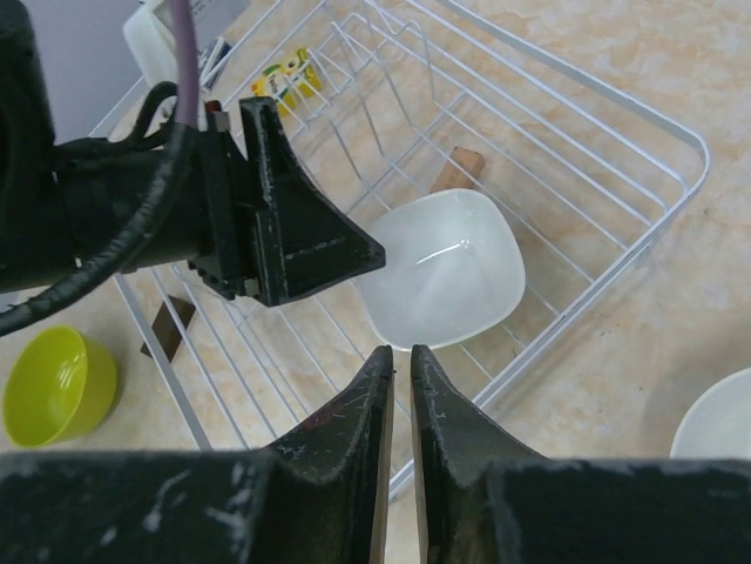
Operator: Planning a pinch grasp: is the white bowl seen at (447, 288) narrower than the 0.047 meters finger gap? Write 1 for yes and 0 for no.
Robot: 0
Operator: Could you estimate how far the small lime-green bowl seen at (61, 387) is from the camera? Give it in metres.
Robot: 0.503
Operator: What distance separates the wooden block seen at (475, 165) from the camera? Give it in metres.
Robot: 0.399
